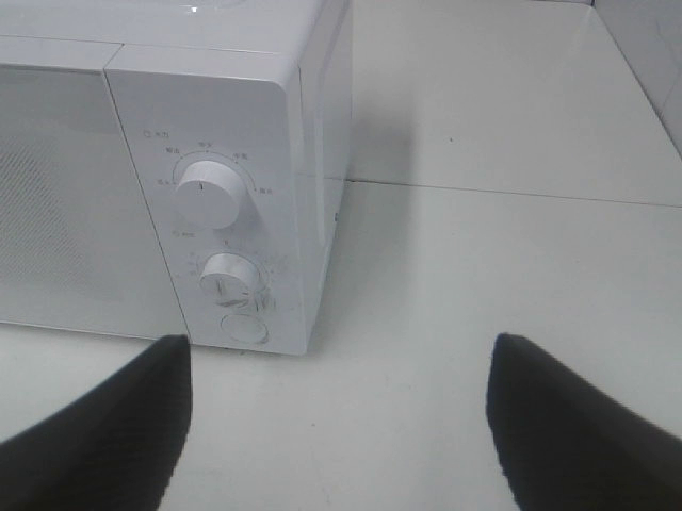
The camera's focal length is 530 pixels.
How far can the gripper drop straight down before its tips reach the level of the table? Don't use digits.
two hundred seventy-six millimetres
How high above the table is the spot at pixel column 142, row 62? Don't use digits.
two hundred fifty-four millimetres
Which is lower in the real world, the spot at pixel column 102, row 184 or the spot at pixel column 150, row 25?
the spot at pixel column 102, row 184
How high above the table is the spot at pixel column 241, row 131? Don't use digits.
two hundred twenty-four millimetres
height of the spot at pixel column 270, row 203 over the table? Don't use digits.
one hundred seventy-six millimetres
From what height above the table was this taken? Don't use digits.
three hundred eighty-two millimetres
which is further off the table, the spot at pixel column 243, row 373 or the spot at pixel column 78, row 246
the spot at pixel column 78, row 246
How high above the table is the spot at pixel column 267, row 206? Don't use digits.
one hundred seventy-four millimetres
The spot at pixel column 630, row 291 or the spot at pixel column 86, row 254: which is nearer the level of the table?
the spot at pixel column 630, row 291
